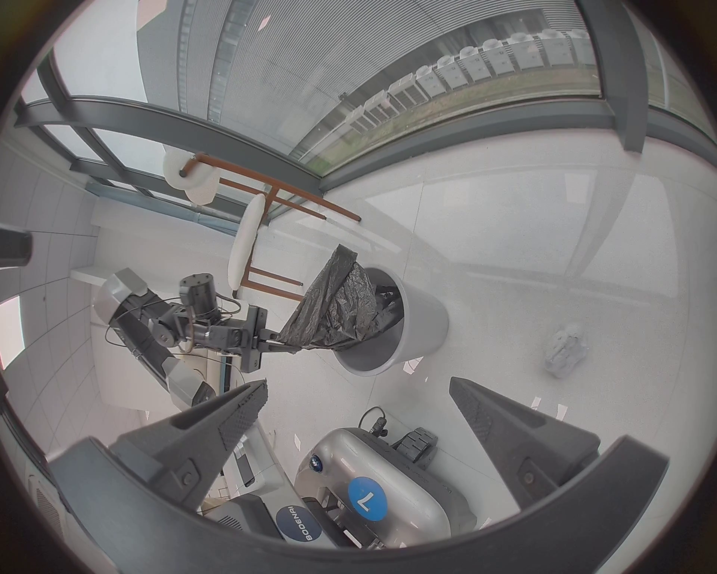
- Along the viewing direction, how far away is the point at (508, 250)?
- Roughly 38.6 cm
- Which is nearer in depth, the point at (509, 358) or the point at (493, 258)?
- The point at (509, 358)
- What is the distance between the point at (509, 358) and the point at (294, 370), measured point to point?
- Roughly 104.8 cm
- Compute the depth of the point at (207, 212) in camera coordinates.
- Roughly 216.7 cm
- How long would a straight line from the point at (433, 171) to the point at (508, 250) be?
- Roughly 39.1 cm
- Do you think the point at (353, 226) or the point at (433, 171) is closer to the camera?
- The point at (433, 171)
- Camera distance of the point at (294, 370)?
- Roughly 105.6 cm
- The point at (493, 258) and the point at (353, 226): distance?
- Roughly 61.5 cm
